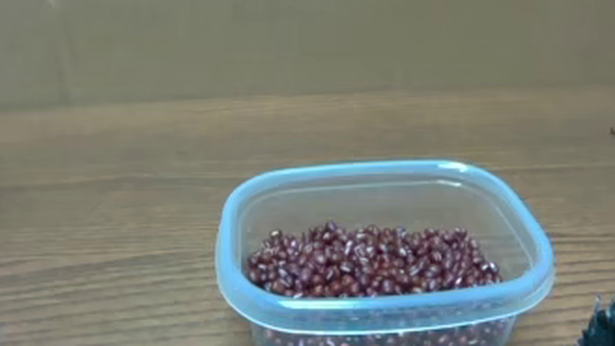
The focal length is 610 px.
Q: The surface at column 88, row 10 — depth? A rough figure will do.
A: 568 mm
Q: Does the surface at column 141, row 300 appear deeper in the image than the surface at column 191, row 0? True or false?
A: False
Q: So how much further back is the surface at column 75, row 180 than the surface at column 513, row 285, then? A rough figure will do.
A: 215 mm
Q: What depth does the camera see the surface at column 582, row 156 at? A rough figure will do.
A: 511 mm
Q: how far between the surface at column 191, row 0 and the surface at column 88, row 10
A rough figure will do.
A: 100 mm
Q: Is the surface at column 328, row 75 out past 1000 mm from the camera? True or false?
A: False
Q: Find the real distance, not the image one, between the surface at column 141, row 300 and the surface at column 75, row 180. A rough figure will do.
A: 162 mm
